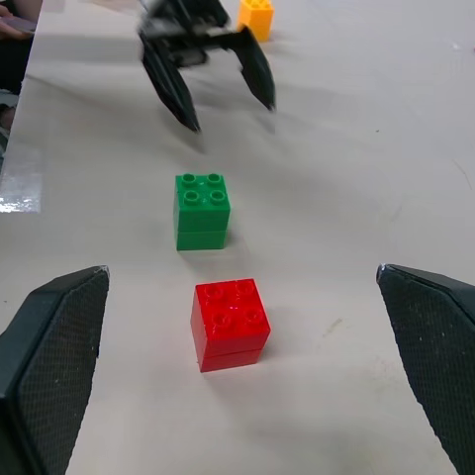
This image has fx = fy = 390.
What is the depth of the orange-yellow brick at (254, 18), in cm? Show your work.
True size ≈ 4.0 cm
Endpoints: (238, 16), (271, 22)
Apparent size = √((271 - 238)² + (22 - 16)²) = 34 px
Distance from the camera = focal length · true size / apparent size = 390 · 4.0 / 34 = 45.9 cm
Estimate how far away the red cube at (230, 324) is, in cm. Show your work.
True size ≈ 4.2 cm
Endpoints: (223, 282), (237, 365)
Apparent size = √((237 - 223)² + (365 - 282)²) = 84 px
Distance from the camera = focal length · true size / apparent size = 390 · 4.2 / 84 = 19.5 cm
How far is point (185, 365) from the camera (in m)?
0.197
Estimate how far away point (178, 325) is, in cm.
21.2
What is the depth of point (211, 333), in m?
0.176
